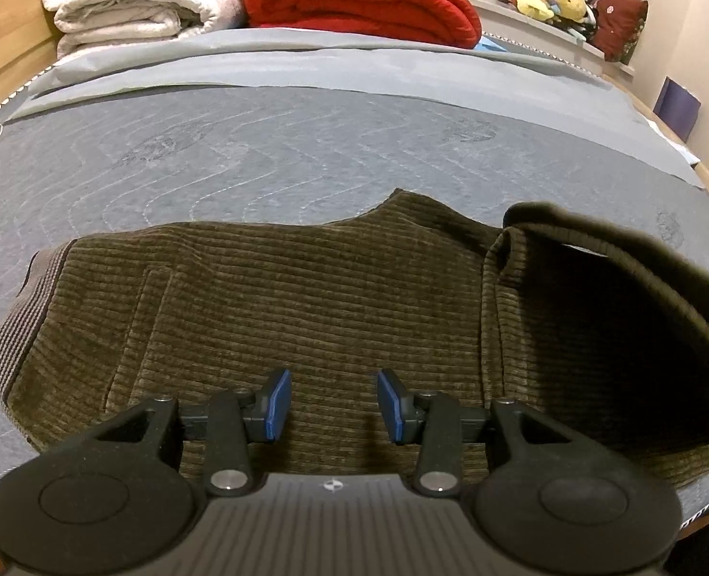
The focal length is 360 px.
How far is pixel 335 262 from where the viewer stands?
257 millimetres

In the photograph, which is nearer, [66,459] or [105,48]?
[66,459]

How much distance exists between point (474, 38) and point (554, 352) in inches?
32.82

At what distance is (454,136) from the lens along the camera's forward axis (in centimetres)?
45.9

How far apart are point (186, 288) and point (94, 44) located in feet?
2.988

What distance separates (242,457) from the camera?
0.224ft

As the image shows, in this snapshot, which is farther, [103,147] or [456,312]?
[103,147]

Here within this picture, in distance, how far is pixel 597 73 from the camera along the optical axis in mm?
1101

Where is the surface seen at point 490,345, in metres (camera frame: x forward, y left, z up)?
(0.240, -0.096, -0.040)

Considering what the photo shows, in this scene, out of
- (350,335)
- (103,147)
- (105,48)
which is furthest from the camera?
(105,48)

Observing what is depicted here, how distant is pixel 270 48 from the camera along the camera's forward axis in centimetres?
61.0

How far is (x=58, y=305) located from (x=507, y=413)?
0.915 feet

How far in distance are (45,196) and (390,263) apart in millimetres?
416

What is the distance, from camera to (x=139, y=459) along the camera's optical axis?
60 mm

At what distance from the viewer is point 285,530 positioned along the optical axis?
5.0cm

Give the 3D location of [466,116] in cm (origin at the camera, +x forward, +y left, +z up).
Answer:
(51.2, -18.1, 27.3)

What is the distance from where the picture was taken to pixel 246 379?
0.679 feet

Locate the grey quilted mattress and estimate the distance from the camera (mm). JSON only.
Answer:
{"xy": [297, 151], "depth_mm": 386}
